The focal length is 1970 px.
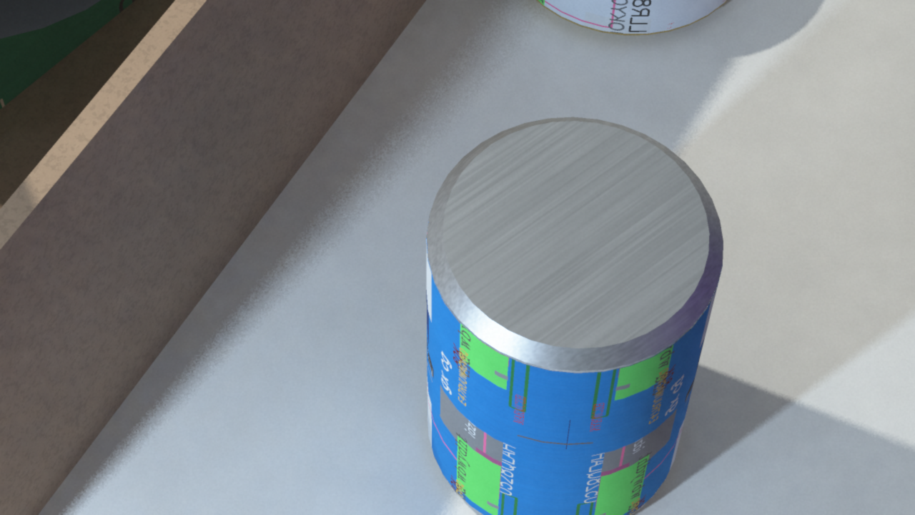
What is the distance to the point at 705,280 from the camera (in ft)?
1.581

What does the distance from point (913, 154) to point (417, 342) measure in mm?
173

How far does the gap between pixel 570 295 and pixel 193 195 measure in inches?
5.30

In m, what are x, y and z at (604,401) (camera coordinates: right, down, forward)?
(0.036, 0.036, 0.487)

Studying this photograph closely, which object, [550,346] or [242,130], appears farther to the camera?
[242,130]

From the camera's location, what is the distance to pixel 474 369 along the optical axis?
1.613 feet

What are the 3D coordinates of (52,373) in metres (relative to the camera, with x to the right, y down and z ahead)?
(-0.109, 0.031, 0.530)

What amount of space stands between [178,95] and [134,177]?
25mm

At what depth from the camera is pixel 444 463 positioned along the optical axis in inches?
22.05

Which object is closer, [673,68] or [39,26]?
[39,26]

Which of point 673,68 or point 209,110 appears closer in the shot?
point 209,110

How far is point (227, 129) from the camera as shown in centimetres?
56.1

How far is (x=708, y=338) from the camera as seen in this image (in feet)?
1.960

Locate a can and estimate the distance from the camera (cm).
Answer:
(565, 317), 47.5 cm

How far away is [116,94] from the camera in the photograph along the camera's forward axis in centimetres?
49.5

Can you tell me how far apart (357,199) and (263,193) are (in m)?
0.031

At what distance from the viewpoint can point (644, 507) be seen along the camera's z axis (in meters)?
0.569

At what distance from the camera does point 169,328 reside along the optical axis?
591 mm
